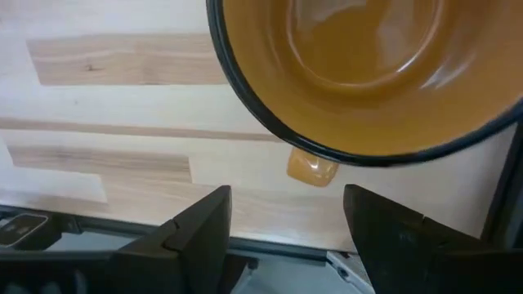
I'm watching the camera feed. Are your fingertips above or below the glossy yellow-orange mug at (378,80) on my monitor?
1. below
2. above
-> 1.
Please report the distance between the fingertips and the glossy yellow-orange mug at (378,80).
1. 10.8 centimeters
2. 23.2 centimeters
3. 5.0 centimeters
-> 1.
